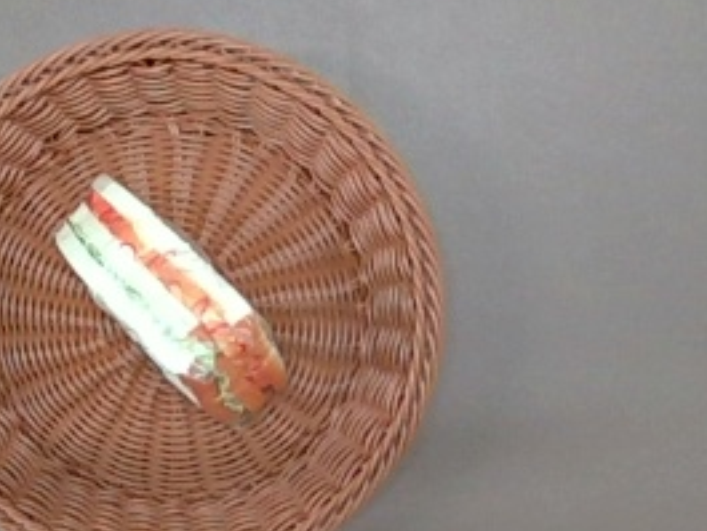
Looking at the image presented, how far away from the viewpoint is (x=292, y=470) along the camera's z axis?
586 millimetres

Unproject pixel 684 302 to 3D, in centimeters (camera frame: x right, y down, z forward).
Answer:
(19.3, 2.3, 61.9)

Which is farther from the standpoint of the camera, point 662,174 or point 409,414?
point 662,174

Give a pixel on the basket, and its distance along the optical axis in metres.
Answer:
(9, 468), 0.564 metres

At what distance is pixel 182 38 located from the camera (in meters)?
0.54

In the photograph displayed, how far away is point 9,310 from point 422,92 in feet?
0.87

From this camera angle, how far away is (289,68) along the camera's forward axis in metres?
0.55

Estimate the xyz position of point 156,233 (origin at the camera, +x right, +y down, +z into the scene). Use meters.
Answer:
(-0.101, -0.015, 0.531)

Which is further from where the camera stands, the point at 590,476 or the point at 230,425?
the point at 590,476

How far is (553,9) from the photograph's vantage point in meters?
0.61

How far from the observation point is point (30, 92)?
21.13 inches

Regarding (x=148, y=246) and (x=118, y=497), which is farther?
(x=118, y=497)

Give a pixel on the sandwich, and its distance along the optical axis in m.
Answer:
[174, 297], 0.496 m

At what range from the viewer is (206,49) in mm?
544

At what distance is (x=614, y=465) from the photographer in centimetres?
62.0

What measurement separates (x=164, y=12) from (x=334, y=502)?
0.29m

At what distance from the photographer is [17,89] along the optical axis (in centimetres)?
53.7

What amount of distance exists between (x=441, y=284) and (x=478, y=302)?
62 mm

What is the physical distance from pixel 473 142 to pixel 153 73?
183mm
